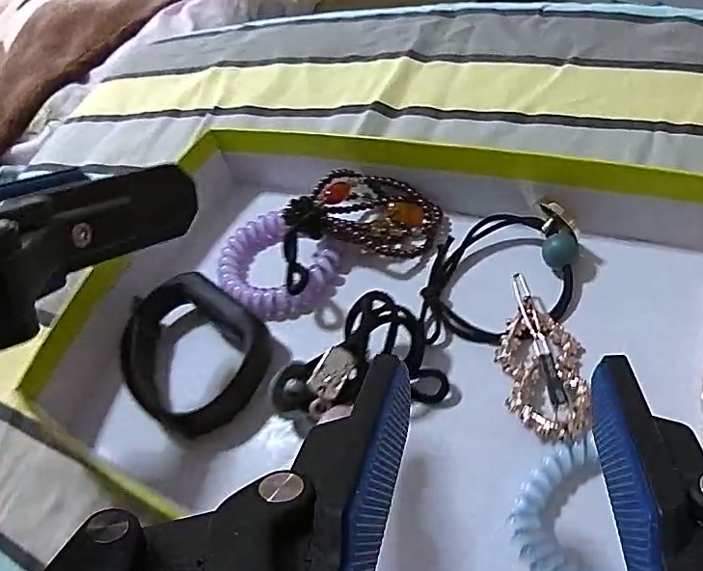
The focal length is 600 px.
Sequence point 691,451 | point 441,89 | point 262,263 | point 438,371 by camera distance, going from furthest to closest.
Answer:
point 441,89 > point 262,263 > point 438,371 > point 691,451

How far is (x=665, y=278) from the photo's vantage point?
184 millimetres

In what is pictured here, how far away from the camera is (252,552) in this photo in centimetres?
7.3

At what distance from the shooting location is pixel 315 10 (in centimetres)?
73.2

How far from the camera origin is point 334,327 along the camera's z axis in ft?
0.70

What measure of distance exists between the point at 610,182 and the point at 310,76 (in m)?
0.21

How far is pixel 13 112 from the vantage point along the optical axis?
1.879 ft

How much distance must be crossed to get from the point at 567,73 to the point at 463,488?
21.5 centimetres

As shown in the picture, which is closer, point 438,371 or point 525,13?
point 438,371

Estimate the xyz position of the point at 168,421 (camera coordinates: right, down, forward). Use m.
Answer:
(-0.064, 0.046, 0.194)

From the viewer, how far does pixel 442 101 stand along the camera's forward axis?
285 mm

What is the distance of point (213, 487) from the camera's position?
0.19 m

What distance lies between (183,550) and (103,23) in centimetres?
73.8

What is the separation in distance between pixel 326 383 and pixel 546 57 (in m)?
0.21

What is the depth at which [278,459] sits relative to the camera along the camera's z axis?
7.42 inches

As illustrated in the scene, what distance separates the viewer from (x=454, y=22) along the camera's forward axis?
332mm

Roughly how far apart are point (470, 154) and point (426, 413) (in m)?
0.09

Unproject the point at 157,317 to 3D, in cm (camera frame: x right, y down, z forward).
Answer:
(-7.9, 1.4, 23.2)

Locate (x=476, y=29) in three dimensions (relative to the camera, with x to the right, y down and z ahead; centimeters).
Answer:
(7.0, -15.1, 32.1)

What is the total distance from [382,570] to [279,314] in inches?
4.05

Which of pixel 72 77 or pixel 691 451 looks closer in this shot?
pixel 691 451

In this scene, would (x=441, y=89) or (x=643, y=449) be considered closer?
(x=643, y=449)

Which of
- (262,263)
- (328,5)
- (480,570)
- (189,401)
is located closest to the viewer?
(480,570)
